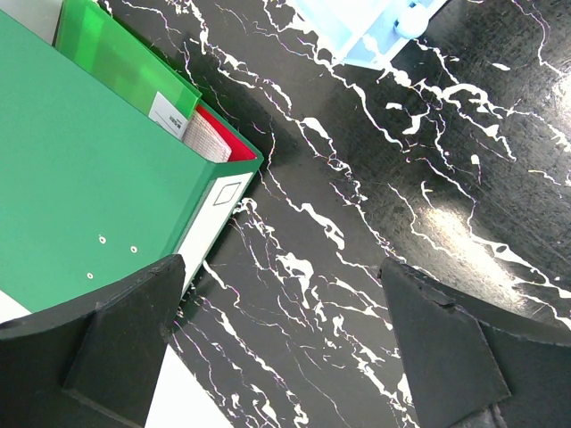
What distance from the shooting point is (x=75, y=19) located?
0.39 meters

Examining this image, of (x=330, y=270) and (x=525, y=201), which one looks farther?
(x=330, y=270)

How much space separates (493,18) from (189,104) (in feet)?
0.79

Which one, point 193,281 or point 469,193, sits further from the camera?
point 193,281

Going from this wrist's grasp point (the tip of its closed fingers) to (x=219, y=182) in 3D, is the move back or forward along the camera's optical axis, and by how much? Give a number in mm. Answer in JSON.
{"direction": "forward", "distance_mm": 126}

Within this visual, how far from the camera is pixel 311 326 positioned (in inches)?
13.30

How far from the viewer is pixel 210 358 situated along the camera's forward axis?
424mm

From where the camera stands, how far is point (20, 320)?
0.07 meters

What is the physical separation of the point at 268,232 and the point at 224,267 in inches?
2.96

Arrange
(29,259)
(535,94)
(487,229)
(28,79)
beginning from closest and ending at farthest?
1. (535,94)
2. (487,229)
3. (28,79)
4. (29,259)

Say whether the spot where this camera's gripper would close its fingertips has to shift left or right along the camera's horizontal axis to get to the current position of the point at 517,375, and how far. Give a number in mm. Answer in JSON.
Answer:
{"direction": "right", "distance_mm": 45}

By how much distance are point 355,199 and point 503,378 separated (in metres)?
0.22

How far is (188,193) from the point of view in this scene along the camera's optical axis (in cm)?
26.8

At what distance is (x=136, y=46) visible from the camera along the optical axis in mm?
350

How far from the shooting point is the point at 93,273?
0.34 meters

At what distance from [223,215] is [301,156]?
9.3 cm

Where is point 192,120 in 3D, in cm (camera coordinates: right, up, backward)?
(-9.1, 9.3, -33.4)

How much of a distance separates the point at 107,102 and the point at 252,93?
0.387 ft

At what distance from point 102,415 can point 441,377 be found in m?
0.09

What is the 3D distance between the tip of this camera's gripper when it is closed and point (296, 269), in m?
0.18

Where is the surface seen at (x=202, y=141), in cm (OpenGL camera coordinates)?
(-8.1, 7.3, -33.2)

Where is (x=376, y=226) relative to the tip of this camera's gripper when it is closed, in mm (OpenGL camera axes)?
(75, 12, -133)

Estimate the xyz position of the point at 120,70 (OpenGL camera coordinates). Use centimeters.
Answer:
(-17.7, 15.7, -36.8)

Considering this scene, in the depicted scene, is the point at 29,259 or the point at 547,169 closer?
the point at 547,169

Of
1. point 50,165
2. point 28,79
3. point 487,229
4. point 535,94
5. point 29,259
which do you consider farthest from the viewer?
point 29,259

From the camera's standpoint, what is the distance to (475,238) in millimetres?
249

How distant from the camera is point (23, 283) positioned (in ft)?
1.27
